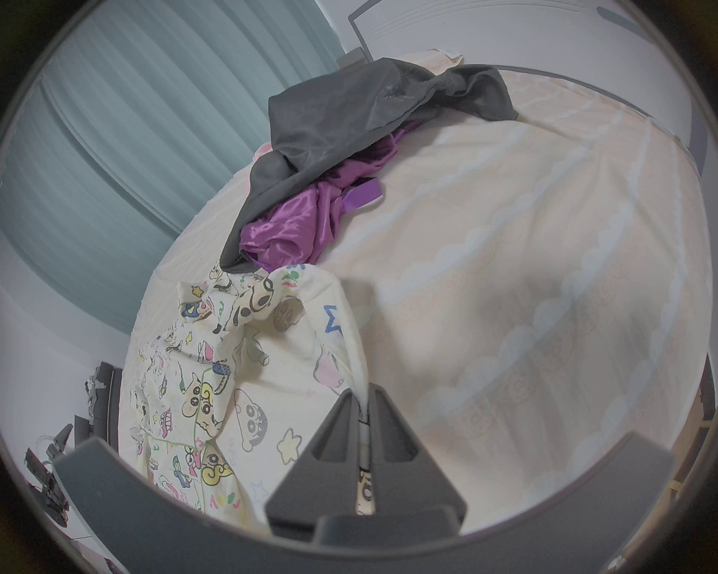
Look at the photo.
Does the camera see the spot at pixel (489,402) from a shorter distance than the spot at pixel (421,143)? yes
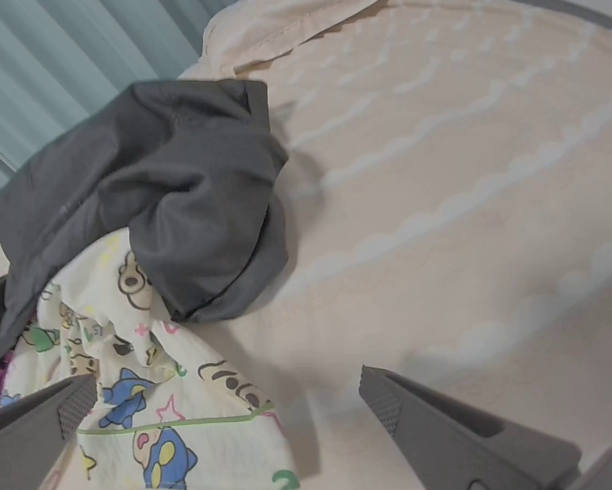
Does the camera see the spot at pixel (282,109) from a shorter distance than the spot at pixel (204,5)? yes
